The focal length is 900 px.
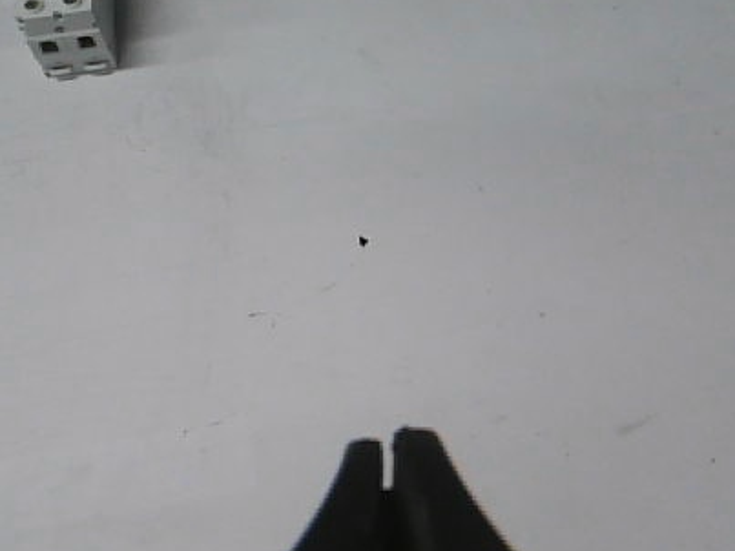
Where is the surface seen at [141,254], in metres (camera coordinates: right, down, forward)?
(-0.101, -0.009, 0.403)

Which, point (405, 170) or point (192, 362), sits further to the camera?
point (405, 170)

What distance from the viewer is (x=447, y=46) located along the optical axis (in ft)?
1.490

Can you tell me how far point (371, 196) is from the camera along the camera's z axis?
0.412 metres

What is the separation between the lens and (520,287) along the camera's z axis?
38.5 centimetres

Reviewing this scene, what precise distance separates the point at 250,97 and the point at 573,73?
0.160m

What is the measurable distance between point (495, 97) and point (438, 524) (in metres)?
0.369

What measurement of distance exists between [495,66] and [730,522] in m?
0.237

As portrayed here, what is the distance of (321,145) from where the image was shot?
1.403 ft

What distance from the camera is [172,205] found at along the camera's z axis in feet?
1.363

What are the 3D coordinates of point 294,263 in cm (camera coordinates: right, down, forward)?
(-3.2, -0.5, 39.7)

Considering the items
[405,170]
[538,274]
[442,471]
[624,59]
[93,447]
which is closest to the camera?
[442,471]

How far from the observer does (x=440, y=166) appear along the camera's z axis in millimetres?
417

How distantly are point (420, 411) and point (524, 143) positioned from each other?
142 millimetres

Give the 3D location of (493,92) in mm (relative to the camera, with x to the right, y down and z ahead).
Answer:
(62, -90, 438)

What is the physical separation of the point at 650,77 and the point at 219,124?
8.36 inches

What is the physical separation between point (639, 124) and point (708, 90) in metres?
0.041

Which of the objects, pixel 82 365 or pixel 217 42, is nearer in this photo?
pixel 82 365

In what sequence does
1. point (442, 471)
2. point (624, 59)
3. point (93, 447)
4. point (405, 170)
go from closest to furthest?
point (442, 471)
point (93, 447)
point (405, 170)
point (624, 59)

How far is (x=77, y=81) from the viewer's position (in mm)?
453

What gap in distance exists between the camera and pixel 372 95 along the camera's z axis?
0.440 m

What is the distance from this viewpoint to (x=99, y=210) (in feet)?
1.363

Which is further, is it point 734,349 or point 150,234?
point 150,234
